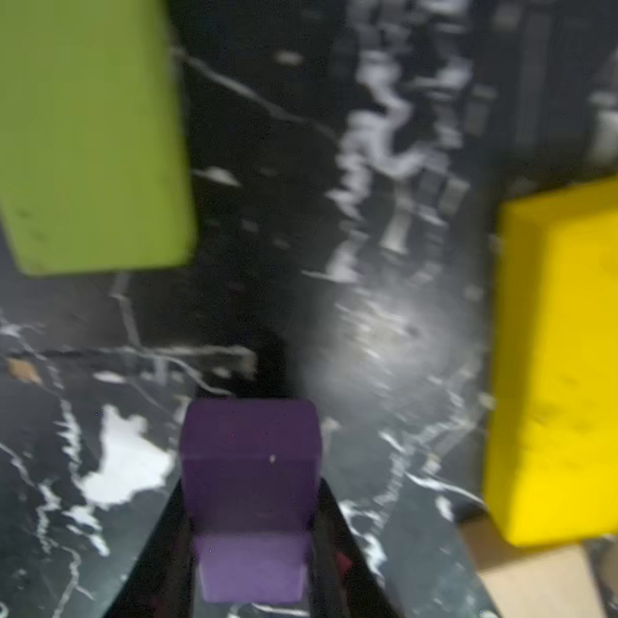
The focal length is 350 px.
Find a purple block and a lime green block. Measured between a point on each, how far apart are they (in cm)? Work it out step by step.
Purple block: pixel (250, 443), depth ≈ 7.2 cm
Lime green block: pixel (61, 71), depth ≈ 5.0 cm
Difference in the image plane ≈ 6.4 cm
Depth difference = 7.2 - 5.0 = 2.2 cm
Distance = √(difference in the image plane² + depth difference²) = √(6.4² + 2.2²) = 6.8 cm
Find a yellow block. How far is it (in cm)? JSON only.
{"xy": [617, 250], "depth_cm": 6.1}
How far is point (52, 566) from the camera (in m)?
0.132
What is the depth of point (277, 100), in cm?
6.4
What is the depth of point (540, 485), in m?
0.088
